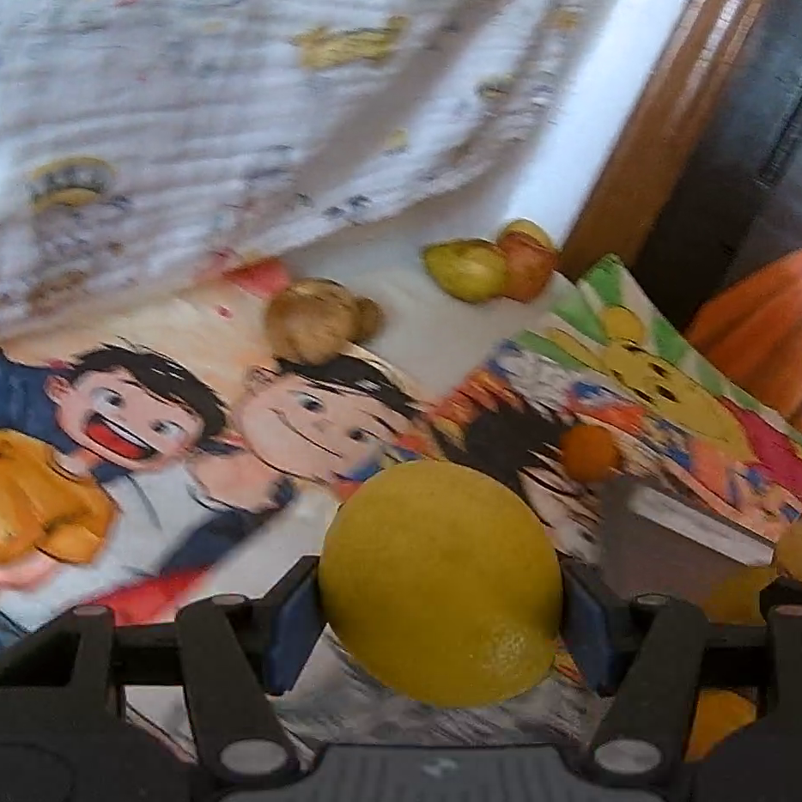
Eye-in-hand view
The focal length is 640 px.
Question: A pointer held at the small round fruit at (590,455) should indicate the yellow lemon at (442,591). Which way in the image does it aim horizontally, right or left?
Answer: left

Question: In normalised coordinates running from -1 at the right edge to +1 at the left edge, is the small round fruit at (590,455)'s horizontal coordinate negative or positive?
Answer: negative

Question: Dragging the cloth at (3,497) to the left in the image: toward the centre or away from the centre?
Answer: away from the centre

Question: In OpenGL-style texture coordinates with v = 0 at the bottom of the image, which has the smaller v, the small round fruit at (590,455) or the yellow lemon?
Answer: the yellow lemon

Question: Turn the image upside down: which of the yellow lemon or the small round fruit at (590,455) would now appear higher?
Answer: the yellow lemon

